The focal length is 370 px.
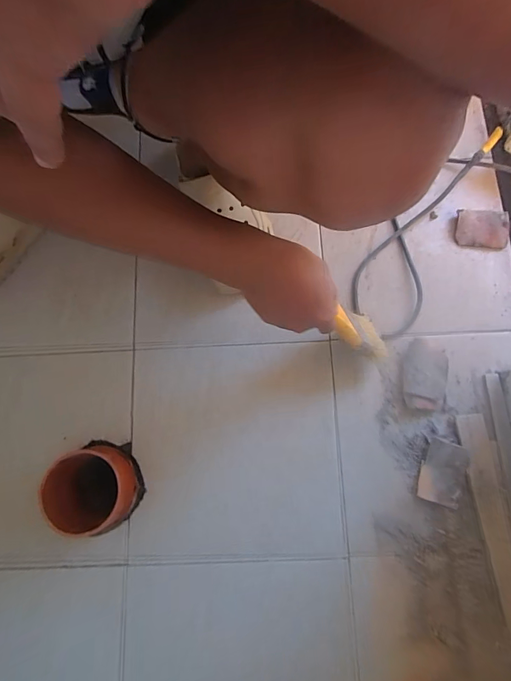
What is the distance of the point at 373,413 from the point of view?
0.534 meters

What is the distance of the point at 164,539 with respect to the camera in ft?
1.630

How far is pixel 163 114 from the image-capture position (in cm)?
28.7

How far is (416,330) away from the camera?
21.79 inches

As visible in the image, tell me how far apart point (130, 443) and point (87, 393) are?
10.1 centimetres

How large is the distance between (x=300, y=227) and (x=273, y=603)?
21.06 inches

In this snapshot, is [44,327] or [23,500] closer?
[23,500]

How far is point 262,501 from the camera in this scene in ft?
1.668

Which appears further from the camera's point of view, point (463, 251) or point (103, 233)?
point (463, 251)

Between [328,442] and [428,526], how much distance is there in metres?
0.163

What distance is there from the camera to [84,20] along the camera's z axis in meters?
0.101

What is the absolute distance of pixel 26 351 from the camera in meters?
0.570

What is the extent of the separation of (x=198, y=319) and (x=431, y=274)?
1.211ft

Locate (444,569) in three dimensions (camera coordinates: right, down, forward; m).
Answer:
(0.241, 0.292, 0.476)

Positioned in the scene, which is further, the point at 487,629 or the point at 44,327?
the point at 44,327

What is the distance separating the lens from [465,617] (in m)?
0.457

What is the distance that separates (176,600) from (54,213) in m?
0.472

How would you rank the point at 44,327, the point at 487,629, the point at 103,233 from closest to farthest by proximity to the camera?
the point at 103,233 < the point at 487,629 < the point at 44,327

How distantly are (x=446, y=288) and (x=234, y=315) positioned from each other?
1.082 feet

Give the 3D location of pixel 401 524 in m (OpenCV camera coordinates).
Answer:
(0.194, 0.244, 0.496)

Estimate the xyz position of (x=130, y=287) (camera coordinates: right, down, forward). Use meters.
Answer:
(-0.196, -0.084, 0.588)

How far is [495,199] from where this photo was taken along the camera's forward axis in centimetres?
60.8

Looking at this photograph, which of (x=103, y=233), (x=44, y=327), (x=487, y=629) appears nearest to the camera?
(x=103, y=233)
